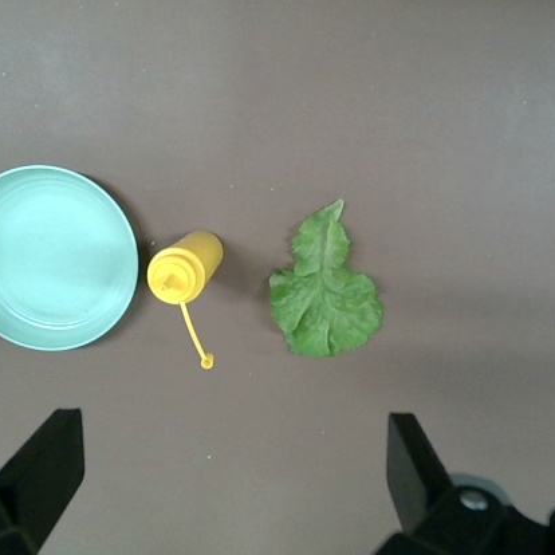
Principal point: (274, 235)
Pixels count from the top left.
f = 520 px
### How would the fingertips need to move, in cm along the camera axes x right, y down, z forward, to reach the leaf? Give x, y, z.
6.7, 1.6, 39.6

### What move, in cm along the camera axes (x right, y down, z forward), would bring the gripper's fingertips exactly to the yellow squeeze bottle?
-6.2, -3.4, 25.0

